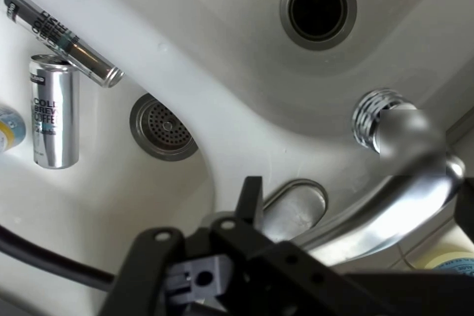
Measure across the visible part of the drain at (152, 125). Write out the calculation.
Actual size: about 11.1 cm
Edge pixels: (133, 106), (185, 158)
Size in pixels = sqrt((185 - 133)^2 + (158 - 106)^2) = 74 px
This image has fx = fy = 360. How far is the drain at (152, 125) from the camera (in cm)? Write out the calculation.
Depth = focal length * actual size / size in pixels = 360 * 11.1 / 74 = 54.0 cm
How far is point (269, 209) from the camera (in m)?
0.370
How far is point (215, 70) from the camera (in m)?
0.357
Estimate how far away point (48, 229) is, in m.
0.526
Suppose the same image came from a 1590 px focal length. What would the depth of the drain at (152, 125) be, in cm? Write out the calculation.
Depth = focal length * actual size / size in pixels = 1590 * 11.1 / 74 = 238.5 cm
